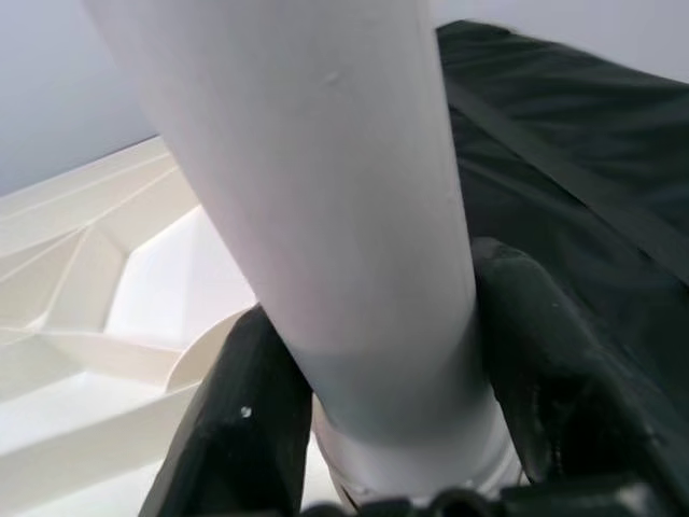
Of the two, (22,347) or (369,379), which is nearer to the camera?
(369,379)

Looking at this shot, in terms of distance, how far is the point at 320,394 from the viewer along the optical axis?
2.93 inches

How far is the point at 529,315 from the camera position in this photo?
2.43 inches

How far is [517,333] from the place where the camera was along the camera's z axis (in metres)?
0.061

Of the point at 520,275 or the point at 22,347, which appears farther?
the point at 22,347

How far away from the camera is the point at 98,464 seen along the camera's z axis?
198mm

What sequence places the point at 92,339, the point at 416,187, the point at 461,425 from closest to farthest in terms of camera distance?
1. the point at 416,187
2. the point at 461,425
3. the point at 92,339

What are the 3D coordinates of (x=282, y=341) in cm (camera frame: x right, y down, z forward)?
(-1.0, 1.4, 7.1)

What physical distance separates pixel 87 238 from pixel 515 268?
0.381 m

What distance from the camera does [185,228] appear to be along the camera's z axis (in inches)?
14.66

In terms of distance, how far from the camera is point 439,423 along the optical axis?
2.94 inches

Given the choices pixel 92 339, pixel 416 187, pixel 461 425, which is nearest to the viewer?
pixel 416 187

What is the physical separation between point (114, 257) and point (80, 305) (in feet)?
0.184

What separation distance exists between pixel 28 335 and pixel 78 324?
27 millimetres

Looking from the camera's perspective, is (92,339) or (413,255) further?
(92,339)

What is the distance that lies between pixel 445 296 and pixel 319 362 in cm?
2.1

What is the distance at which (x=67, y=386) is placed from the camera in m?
0.254

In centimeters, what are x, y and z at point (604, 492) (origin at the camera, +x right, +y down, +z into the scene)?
(3.3, 3.0, 5.5)

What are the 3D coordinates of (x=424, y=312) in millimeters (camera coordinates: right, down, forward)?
(11, 8, 62)

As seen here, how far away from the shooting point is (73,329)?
285mm

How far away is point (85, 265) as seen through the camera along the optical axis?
1.109 feet

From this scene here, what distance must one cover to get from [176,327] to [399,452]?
232 millimetres

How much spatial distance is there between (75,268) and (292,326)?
0.335 meters
